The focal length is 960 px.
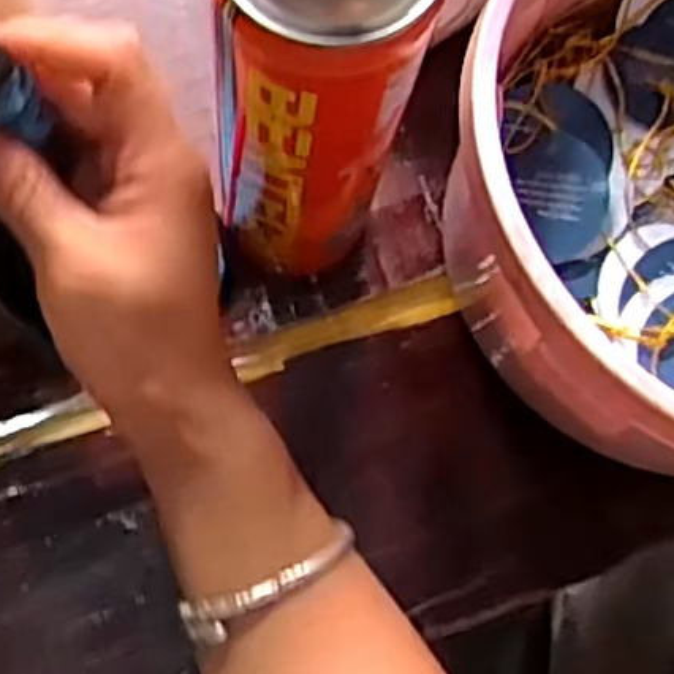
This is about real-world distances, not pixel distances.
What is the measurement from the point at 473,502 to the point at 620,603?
31.4cm

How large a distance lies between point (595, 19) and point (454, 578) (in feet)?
0.749

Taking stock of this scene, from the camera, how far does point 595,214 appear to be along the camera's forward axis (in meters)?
0.365

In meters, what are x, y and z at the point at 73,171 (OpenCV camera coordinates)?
(-0.089, -0.056, 0.315)

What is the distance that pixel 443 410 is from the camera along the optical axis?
425 millimetres

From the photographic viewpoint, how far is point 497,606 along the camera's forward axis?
410 mm

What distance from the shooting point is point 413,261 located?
43.6 cm

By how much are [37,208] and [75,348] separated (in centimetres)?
4.6

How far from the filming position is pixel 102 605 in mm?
393

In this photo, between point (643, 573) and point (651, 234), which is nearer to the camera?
point (651, 234)

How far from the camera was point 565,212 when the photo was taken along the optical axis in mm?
363

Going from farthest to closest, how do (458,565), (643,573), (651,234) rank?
(643,573) > (458,565) > (651,234)

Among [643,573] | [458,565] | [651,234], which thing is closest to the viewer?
[651,234]

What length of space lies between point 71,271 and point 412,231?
0.197m

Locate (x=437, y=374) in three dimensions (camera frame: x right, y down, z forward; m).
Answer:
(0.042, 0.014, 0.426)

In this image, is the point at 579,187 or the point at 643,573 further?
the point at 643,573

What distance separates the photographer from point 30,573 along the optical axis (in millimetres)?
393

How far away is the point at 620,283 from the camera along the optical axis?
0.365 metres

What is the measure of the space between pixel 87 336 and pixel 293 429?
14.8cm

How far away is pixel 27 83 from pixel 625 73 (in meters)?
0.239

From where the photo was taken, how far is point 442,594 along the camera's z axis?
16.14 inches

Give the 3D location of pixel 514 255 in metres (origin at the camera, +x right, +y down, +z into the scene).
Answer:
(0.053, -0.026, 0.300)

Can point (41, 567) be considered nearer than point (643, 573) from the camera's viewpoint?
Yes
